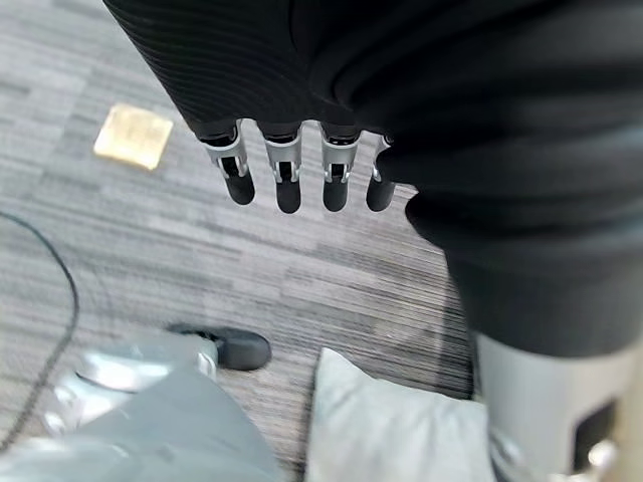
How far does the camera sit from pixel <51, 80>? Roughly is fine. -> 54 centimeters
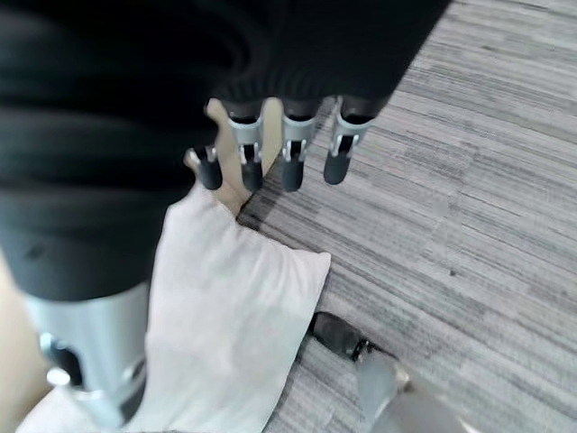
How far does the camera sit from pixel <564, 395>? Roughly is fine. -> 43 centimeters
